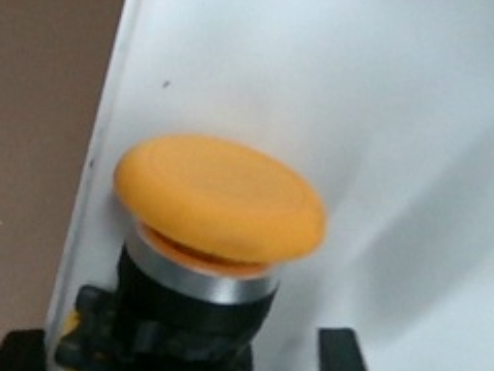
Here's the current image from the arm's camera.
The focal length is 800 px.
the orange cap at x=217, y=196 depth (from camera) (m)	0.134
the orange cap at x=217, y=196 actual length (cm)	3.7
